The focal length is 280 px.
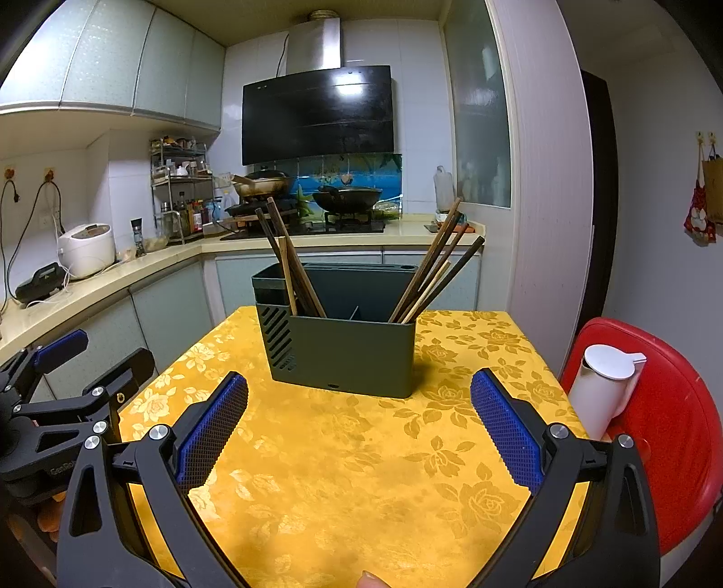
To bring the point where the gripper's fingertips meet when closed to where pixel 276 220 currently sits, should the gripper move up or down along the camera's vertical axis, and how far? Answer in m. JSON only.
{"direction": "up", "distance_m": 0.130}

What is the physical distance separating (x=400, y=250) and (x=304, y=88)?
105.5 centimetres

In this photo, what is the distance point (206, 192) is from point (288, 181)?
67.4 centimetres

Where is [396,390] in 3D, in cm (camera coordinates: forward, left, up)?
(35.1, -4.9, -12.3)

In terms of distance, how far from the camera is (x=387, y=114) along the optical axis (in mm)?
1204

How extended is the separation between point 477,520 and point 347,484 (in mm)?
134

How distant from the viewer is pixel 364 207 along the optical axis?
48.44 inches

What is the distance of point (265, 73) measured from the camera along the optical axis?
1240 mm

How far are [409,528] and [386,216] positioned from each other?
1.49 meters

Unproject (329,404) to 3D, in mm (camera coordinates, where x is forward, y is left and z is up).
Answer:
(351, 39, -143)

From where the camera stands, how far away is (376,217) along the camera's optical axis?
1511 millimetres

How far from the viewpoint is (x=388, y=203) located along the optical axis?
1.50 meters

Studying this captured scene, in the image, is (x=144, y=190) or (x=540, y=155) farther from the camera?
(x=144, y=190)

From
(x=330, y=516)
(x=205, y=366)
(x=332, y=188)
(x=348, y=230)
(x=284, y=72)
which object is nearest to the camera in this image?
(x=330, y=516)

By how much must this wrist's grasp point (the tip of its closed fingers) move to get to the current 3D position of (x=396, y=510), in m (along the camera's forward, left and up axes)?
(0.070, -0.033, -0.161)

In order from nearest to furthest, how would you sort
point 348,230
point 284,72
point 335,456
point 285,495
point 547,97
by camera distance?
point 285,495, point 335,456, point 547,97, point 348,230, point 284,72

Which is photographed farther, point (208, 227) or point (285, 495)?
point (208, 227)

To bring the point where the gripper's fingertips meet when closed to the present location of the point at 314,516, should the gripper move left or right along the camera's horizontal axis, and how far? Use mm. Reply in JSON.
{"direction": "left", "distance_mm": 42}

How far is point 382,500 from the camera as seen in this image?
0.21 metres

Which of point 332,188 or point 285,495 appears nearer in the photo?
point 285,495

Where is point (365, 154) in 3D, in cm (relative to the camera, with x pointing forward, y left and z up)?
(140.8, -3.7, 79.0)

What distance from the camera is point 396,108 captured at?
4.242 feet

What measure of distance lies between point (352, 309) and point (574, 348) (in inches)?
26.08

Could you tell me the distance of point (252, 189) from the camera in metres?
1.16

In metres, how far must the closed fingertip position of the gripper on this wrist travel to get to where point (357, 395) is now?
0.26

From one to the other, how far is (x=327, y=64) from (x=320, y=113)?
1.151 feet

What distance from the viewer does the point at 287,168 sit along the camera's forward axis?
1.47 meters
